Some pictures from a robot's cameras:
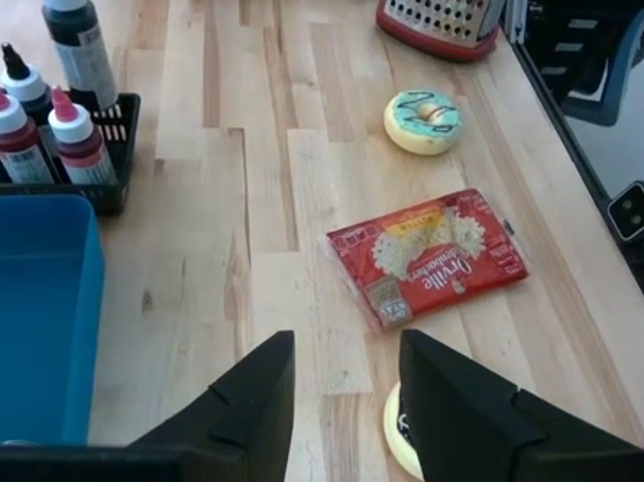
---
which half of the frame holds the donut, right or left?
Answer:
Right.
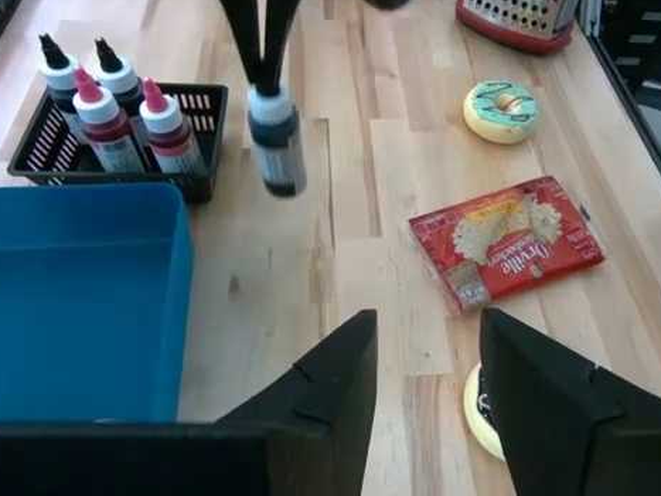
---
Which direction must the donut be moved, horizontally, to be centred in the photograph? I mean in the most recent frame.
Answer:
Left.
